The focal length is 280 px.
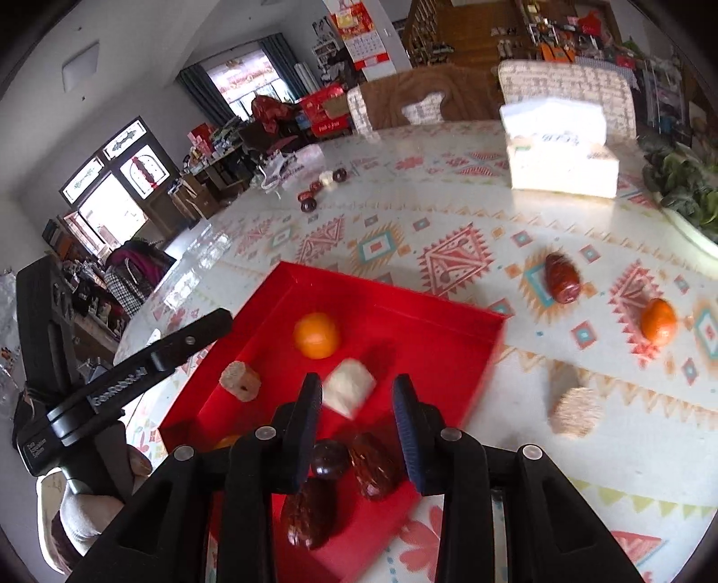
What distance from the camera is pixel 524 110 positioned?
20.5 centimetres

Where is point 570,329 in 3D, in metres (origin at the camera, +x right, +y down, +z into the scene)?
(0.157, 0.014, 0.156)

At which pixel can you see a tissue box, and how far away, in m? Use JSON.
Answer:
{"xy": [561, 166], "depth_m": 0.206}

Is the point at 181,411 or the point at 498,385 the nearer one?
the point at 498,385

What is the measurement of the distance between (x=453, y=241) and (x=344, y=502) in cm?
24.7

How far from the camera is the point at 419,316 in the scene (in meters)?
0.209

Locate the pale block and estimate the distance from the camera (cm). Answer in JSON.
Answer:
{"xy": [349, 389], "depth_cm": 17.7}

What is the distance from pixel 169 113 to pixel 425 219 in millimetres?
5685

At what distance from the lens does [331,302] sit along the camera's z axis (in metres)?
0.267

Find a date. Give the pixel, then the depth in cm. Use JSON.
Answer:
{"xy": [561, 278], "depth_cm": 15.5}

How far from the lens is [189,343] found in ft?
0.455

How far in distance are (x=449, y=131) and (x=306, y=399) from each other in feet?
1.860

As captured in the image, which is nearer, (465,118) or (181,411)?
(181,411)

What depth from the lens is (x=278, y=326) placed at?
11.01 inches

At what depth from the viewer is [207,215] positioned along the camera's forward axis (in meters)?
3.663

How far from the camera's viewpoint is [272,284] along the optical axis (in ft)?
0.958

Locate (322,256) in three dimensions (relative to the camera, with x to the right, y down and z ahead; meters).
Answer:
(-0.039, -0.065, 0.330)

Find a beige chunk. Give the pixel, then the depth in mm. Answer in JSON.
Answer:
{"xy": [575, 411], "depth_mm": 112}

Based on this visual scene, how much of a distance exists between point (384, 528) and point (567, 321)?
0.622 feet

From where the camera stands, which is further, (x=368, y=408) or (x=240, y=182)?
(x=240, y=182)

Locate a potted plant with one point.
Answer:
[682,189]

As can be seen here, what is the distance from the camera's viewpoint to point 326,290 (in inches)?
10.89
